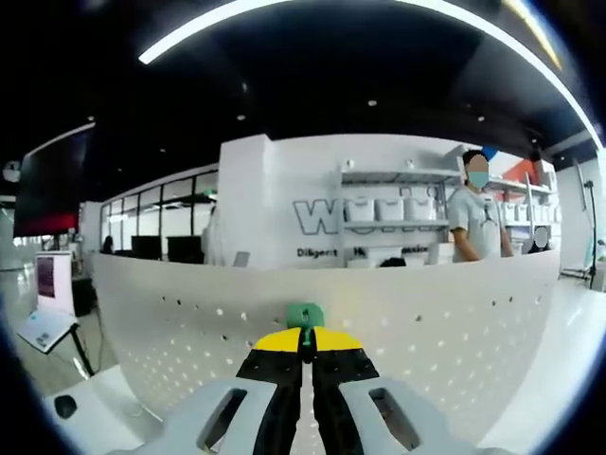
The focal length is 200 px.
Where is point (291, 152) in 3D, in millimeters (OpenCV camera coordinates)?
(-219, -1187, 2720)

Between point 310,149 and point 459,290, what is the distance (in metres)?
2.85

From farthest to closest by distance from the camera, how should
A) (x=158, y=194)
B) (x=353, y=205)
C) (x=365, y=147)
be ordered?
(x=158, y=194)
(x=365, y=147)
(x=353, y=205)

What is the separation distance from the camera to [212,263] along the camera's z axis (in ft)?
7.91

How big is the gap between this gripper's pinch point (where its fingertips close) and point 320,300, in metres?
0.01

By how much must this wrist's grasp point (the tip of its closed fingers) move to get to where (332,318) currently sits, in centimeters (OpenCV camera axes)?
(0.7, 0.2, 0.2)

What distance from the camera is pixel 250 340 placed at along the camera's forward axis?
0.465ft

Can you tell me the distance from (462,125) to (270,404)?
3.32m

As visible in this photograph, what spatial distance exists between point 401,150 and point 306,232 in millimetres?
1777

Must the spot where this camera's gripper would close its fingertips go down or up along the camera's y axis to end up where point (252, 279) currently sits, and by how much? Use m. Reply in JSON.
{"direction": "up", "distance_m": 0.023}

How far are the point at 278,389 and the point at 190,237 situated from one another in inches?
138.63

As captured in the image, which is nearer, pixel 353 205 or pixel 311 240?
pixel 353 205

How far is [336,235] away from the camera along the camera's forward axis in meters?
2.59

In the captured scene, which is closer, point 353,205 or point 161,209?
point 353,205

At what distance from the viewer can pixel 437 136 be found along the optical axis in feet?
7.55

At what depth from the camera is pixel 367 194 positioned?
2.48 m

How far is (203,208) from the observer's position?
347.2 cm

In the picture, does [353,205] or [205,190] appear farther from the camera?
[205,190]

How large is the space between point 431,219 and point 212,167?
3629 mm

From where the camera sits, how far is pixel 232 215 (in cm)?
256.3

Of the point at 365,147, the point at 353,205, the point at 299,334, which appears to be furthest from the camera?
the point at 365,147

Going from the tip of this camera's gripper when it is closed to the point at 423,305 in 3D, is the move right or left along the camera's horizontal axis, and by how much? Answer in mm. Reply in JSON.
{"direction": "right", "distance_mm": 72}

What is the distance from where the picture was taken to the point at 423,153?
2.35 meters

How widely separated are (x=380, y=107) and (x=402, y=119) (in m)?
0.41

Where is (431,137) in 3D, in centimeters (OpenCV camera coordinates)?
(187.4, -144.9, 233.2)

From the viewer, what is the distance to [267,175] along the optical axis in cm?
261.0

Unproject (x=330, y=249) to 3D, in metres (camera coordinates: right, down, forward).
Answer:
(0.319, 0.198, 2.593)
